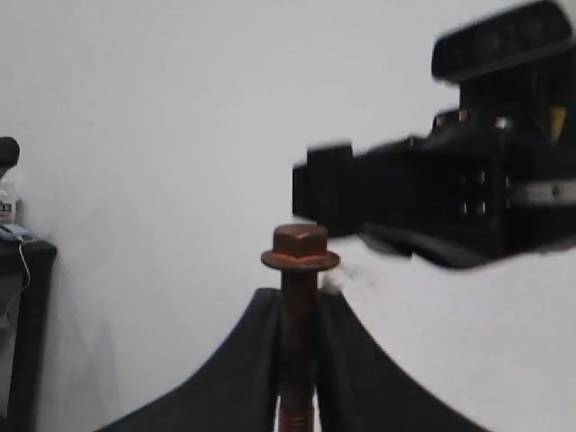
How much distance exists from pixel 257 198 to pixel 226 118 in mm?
122

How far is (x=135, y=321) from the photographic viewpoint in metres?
0.692

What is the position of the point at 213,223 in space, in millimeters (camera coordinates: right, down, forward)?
(-105, 38, 624)

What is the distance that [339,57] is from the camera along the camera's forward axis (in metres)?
0.544

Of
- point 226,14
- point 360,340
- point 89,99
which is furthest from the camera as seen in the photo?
point 89,99

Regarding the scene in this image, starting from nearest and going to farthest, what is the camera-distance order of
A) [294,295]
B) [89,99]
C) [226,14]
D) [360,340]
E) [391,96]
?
1. [360,340]
2. [294,295]
3. [391,96]
4. [226,14]
5. [89,99]

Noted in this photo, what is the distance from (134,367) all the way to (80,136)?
0.382 meters

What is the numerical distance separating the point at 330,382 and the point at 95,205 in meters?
0.717

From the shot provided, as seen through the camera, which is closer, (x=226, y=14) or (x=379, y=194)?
(x=379, y=194)

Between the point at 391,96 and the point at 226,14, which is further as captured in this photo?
the point at 226,14

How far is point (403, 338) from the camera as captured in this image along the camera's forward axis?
0.506 metres

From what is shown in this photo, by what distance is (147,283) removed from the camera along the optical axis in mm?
680

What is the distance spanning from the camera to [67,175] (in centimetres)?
75.2

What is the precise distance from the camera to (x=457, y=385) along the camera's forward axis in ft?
1.575

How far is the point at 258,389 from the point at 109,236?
699mm

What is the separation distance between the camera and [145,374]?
684mm

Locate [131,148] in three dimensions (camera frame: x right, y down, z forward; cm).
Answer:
(-24.3, -7.5, 69.1)

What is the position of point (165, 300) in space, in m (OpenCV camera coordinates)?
(-0.184, 0.155, 0.665)

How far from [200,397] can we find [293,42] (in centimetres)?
55.1

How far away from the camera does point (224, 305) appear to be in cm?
61.9

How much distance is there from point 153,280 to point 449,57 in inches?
22.41

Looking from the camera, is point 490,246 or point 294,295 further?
point 490,246

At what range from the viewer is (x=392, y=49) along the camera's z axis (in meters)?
0.517
